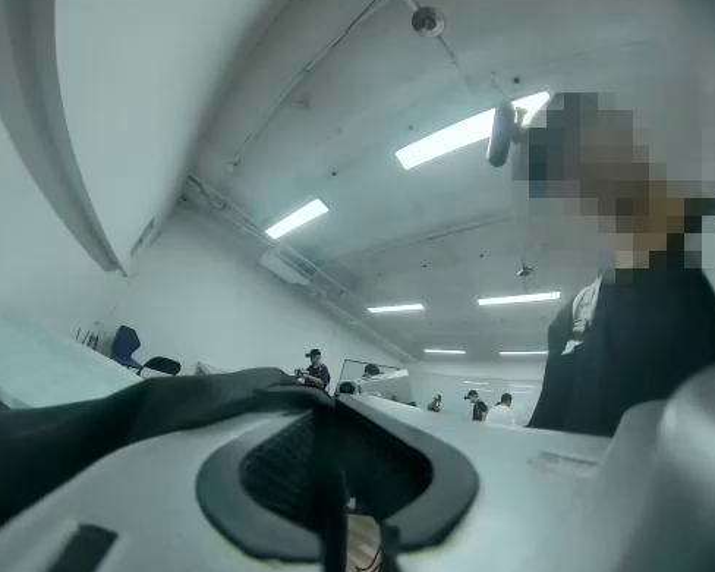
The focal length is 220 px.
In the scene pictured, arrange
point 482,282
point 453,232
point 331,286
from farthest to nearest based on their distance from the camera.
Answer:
point 331,286
point 482,282
point 453,232

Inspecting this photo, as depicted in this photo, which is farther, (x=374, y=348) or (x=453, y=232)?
(x=374, y=348)

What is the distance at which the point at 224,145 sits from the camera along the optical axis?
7.091ft

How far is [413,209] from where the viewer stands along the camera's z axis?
2.88 meters

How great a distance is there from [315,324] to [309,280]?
3.653 ft

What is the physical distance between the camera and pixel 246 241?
4.00 m

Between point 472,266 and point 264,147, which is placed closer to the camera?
point 264,147

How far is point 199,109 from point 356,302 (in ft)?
14.81

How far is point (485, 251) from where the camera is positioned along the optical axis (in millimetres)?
3288

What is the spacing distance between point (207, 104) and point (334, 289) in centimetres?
397.7

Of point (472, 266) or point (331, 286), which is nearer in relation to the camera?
point (472, 266)

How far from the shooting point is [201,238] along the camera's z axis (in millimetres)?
3301

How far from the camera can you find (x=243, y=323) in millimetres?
3673

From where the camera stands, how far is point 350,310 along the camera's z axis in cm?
535.4

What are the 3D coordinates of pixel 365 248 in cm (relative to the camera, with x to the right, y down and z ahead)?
(14.5, -64.1, 379.0)

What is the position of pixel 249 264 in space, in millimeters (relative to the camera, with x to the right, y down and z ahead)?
(-2092, -433, 3980)

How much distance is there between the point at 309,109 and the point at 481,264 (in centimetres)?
333.5

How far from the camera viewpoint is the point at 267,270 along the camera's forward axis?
4.25 meters

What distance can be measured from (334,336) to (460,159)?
170.12 inches

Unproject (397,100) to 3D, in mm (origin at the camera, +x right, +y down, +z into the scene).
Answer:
(426, -1683, 1709)

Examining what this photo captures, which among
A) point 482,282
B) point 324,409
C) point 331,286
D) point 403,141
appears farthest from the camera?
point 331,286

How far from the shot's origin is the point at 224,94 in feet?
4.99

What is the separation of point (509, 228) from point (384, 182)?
71.40 inches
